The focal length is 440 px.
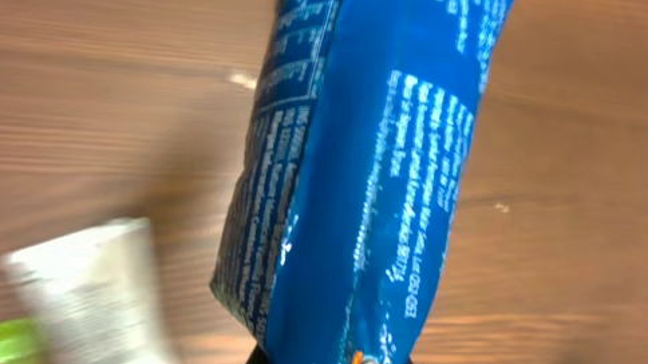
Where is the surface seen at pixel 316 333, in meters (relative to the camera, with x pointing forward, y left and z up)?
(0.066, 0.001, -0.023)

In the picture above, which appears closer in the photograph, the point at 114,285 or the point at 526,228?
the point at 114,285

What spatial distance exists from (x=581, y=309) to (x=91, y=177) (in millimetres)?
484

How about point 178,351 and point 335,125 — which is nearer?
point 335,125

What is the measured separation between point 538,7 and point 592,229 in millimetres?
246

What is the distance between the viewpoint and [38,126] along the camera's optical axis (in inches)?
12.33

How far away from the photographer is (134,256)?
32.3 cm

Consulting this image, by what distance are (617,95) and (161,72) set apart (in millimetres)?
486

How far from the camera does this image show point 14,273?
30.0cm

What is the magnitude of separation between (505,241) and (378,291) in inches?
15.91

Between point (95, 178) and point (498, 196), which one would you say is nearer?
point (95, 178)

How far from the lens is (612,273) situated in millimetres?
469

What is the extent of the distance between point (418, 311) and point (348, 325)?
1.2cm

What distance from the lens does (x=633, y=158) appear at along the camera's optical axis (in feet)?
1.620

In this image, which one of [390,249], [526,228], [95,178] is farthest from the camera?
[526,228]

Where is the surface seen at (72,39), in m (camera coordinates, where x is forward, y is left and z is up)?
(0.326, 0.188, 0.106)

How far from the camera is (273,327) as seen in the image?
0.070m

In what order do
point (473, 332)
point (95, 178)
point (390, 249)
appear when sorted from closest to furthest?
point (390, 249) < point (95, 178) < point (473, 332)

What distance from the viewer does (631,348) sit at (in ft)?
1.539

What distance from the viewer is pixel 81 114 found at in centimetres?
32.3

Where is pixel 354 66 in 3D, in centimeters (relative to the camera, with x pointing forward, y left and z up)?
(7.5, -0.5, 2.0)

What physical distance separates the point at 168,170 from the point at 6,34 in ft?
0.482

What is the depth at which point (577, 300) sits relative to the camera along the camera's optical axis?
452 mm
